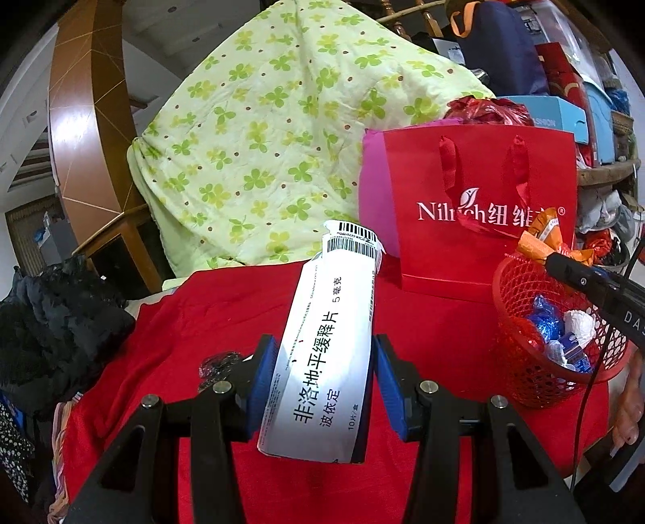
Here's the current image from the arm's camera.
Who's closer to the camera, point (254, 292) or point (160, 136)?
point (254, 292)

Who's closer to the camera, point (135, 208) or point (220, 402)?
point (220, 402)

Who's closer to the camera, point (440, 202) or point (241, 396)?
point (241, 396)

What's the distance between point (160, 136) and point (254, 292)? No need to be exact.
36 in

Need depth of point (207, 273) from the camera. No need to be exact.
30 in

